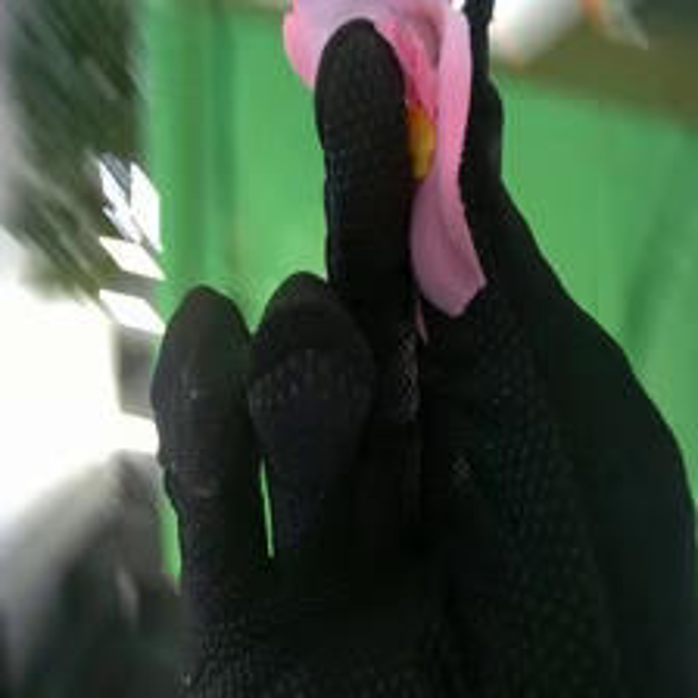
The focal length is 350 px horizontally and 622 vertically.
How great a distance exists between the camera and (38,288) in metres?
2.427

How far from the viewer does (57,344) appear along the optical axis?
8.658 feet

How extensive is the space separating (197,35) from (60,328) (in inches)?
93.99

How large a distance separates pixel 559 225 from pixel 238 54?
3.358 ft

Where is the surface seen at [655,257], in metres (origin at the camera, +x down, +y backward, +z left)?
(-0.155, -1.074, -0.934)

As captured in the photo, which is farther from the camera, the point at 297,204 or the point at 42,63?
the point at 42,63

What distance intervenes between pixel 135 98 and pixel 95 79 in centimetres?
23.6

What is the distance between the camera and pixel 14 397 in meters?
2.382

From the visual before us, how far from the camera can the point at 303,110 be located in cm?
109.7

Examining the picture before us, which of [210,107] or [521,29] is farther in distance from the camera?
[210,107]

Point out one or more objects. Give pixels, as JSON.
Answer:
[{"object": "pink flower", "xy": [447, 250]}]

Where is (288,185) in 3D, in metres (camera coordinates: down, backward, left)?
(-0.294, -1.140, 0.208)

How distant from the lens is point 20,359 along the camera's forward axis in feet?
7.851

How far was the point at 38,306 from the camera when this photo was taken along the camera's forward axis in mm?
2480

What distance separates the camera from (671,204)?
3.458ft

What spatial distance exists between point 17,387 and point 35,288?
15.87 inches

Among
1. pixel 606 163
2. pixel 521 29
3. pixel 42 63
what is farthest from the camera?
pixel 42 63

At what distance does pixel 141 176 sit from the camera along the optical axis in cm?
260.5
